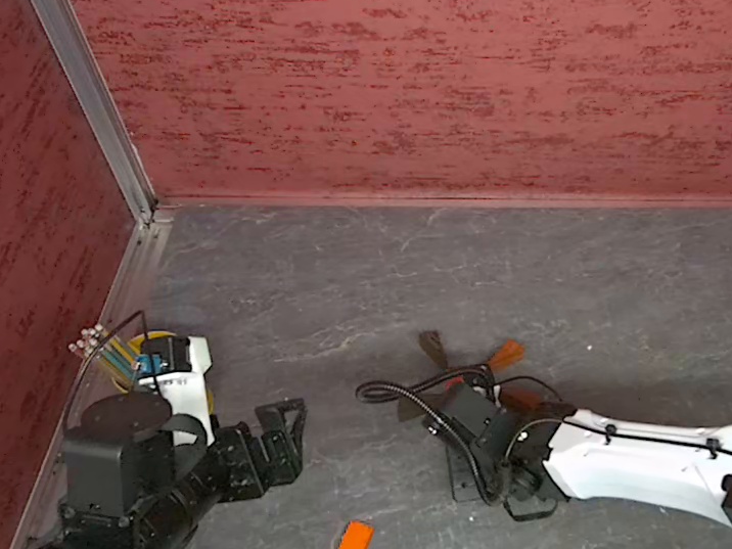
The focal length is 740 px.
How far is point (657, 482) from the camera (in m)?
0.565
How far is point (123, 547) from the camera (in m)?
0.486
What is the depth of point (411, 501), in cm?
91.5
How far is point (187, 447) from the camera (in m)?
0.596
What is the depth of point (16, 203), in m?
0.926
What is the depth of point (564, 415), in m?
0.661
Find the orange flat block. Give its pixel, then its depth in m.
(354, 544), 0.872 m
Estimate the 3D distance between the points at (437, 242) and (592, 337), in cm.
29.2
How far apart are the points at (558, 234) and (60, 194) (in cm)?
73.4
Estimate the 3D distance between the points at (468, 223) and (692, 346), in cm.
40.0
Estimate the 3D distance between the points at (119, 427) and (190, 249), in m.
0.735
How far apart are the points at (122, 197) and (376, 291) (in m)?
0.465
